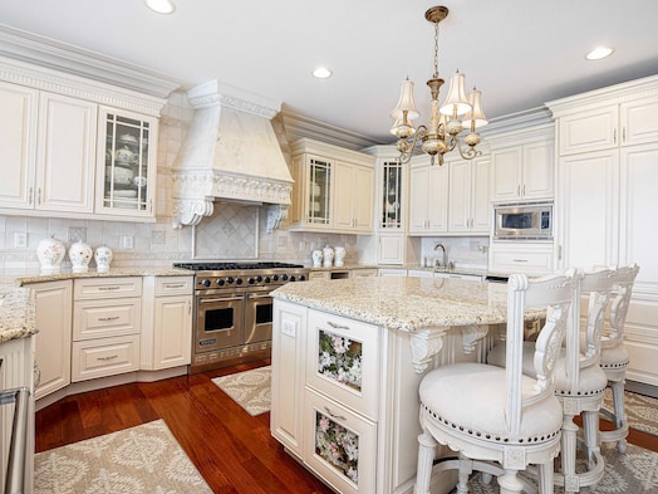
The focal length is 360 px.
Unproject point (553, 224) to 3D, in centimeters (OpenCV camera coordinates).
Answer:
(225, -22, 363)

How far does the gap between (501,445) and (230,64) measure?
3.32 metres

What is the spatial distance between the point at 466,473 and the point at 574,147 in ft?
10.1

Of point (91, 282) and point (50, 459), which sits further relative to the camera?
point (91, 282)

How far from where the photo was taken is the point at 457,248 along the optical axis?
497 cm

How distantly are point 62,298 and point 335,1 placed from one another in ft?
9.13

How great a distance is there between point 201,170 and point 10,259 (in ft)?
5.48

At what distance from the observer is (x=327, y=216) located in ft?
15.3

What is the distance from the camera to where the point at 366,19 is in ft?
8.14

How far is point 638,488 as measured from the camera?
180 centimetres

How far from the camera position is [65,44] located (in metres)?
2.84

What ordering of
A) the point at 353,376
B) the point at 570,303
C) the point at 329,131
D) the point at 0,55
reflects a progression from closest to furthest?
the point at 570,303, the point at 353,376, the point at 0,55, the point at 329,131

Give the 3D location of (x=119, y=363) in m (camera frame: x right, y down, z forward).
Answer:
(-1.73, 0.97, 2.92)

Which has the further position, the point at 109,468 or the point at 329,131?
the point at 329,131

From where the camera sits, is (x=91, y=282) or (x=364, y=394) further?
(x=91, y=282)

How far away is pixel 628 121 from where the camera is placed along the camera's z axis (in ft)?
10.1

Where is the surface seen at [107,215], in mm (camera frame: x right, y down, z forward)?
(-1874, -262, 3014)

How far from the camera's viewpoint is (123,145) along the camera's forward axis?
10.3 feet

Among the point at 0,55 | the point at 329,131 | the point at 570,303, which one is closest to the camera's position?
the point at 570,303

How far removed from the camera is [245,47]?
2.87 m

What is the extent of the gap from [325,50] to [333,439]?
9.09 feet

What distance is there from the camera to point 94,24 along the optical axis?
2.57 meters

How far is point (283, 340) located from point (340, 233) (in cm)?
311
